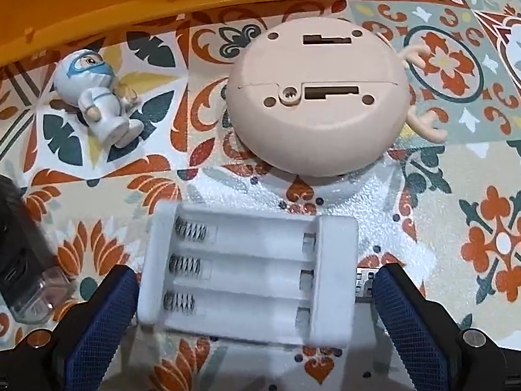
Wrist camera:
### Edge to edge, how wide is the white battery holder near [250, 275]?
4.8 cm, roughly.

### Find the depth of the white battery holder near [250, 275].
The camera is 12.0 cm from the white battery holder near [250, 275].

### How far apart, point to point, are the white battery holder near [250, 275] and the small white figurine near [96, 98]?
Roughly 9.5 cm.

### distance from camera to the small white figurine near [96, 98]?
Somewhere near 12.9 cm.

